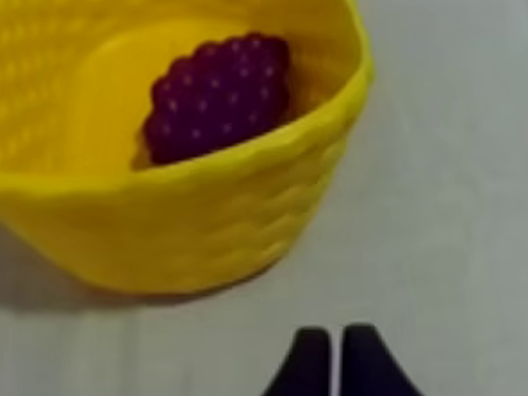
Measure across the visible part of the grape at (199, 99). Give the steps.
True size ≈ 8.0 cm
Edge pixels: (149, 113), (289, 75)
Size in pixels = sqrt((289 - 149)^2 + (113 - 75)^2) = 145 px
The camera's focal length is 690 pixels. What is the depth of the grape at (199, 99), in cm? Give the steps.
Distance = focal length * true size / size in pixels = 690 * 8.0 / 145 = 38.1 cm
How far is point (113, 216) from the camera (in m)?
0.26
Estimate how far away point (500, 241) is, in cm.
35.8
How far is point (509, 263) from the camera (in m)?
0.35
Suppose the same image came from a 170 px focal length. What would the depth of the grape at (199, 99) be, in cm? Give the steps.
Distance = focal length * true size / size in pixels = 170 * 8.0 / 145 = 9.4 cm
